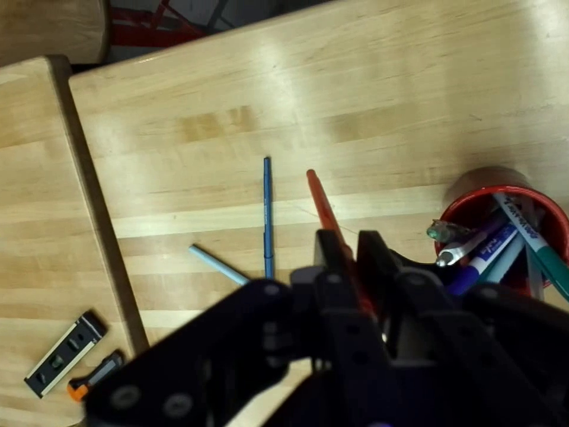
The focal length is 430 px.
**Question:** Which is at a greater distance from the camera, point (349, 70) or point (109, 173)? Reply in plain English.
**Answer:** Point (109, 173) sits farther back.

**Question:** Is point (135, 283) less than 10 inches out from the lens?
**Answer:** no

**Question:** How much distance lies between point (109, 173) and point (527, 302), point to point in inches? Roughly is fine. Reply in plain English.
**Answer:** roughly 20 inches

**Question:** Is it the case that point (548, 276) is closer to the camera than point (48, 333)?
**Answer:** yes

**Question:** I need to know which is nearer the camera, point (305, 95) or point (527, 302). Reply in plain English.
**Answer:** That would be point (527, 302).

**Question:** What's the length of the vector from point (135, 283) to point (349, 70) in inches? Roughly is fine. Reply in plain English.
**Answer:** Somewhere around 15 inches.

**Question:** Estimate the distance that separates point (548, 276) and point (305, 95). Report lengths in inches. Roughly is fine. Reply in plain English.
**Answer:** Approximately 10 inches.

